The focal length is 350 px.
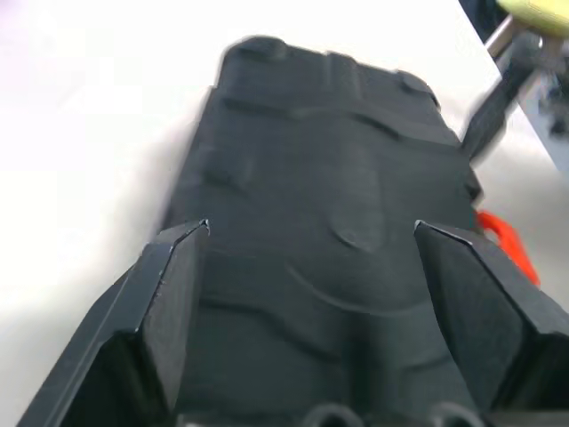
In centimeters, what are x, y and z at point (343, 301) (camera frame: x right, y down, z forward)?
(1.7, 2.6, 10.3)

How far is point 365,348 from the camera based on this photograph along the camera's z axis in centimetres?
9.9

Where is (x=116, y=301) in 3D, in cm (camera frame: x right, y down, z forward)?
(-3.0, 1.6, 6.2)

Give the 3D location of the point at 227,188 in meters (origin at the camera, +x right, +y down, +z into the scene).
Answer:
(-0.020, -0.009, 0.121)

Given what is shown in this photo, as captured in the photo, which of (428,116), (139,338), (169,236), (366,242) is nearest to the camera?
(139,338)

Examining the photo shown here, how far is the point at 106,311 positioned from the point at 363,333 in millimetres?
69

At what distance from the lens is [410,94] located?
0.641 feet

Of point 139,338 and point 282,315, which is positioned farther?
point 282,315

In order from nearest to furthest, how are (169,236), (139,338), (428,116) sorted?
(139,338)
(169,236)
(428,116)

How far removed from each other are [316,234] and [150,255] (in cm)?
5.8

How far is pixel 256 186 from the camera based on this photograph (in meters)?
0.124

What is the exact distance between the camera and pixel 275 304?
9.8cm

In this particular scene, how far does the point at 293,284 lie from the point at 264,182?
0.132 ft

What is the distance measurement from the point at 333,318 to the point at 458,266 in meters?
0.038

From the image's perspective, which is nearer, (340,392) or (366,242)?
(340,392)

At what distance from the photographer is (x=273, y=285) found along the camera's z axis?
101 millimetres

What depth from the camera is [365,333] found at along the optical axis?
3.95 inches

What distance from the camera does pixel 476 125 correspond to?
192 mm

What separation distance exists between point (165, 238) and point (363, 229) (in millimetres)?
70

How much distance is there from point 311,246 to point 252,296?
0.026 metres

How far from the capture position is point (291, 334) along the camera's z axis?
95 mm

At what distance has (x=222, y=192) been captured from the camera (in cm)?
12.0

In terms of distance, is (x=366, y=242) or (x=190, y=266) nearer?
(x=190, y=266)
